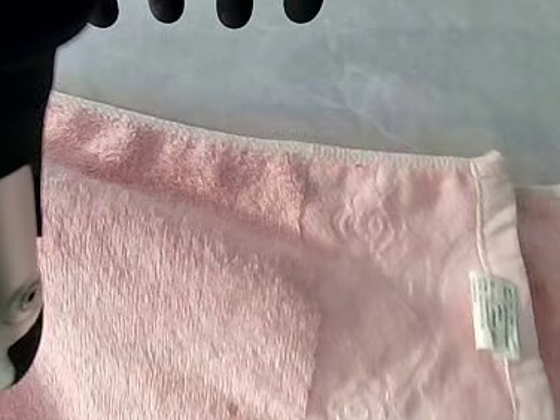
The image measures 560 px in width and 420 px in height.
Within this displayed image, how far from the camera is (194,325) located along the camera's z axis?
20.2cm

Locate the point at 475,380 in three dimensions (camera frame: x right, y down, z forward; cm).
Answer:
(8.3, 7.3, 22.7)

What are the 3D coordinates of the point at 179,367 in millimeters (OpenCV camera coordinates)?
(-43, 67, 201)

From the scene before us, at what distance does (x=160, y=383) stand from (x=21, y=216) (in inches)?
6.22

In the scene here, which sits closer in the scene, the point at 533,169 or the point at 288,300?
the point at 288,300

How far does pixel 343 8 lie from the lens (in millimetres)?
224

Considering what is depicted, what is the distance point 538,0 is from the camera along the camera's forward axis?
0.757 ft

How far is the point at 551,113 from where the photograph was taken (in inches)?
9.68

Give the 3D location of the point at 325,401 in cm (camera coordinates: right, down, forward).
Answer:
(1.8, 8.1, 21.3)

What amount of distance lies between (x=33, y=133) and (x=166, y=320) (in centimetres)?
15.5

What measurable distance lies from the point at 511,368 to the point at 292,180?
0.123 metres

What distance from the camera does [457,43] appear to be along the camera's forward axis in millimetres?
233

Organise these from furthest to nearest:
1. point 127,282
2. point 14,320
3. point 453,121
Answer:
1. point 453,121
2. point 127,282
3. point 14,320

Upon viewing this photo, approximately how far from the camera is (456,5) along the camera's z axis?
0.748 ft

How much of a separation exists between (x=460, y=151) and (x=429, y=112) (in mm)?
25

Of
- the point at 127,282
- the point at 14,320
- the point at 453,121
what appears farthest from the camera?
the point at 453,121

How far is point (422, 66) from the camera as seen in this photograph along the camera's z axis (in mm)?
234

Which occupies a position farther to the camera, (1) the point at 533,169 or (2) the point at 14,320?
(1) the point at 533,169

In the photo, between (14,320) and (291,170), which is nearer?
(14,320)

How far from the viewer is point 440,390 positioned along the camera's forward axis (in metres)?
0.224

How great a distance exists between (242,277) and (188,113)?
3.42 inches

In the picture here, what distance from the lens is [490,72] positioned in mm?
238
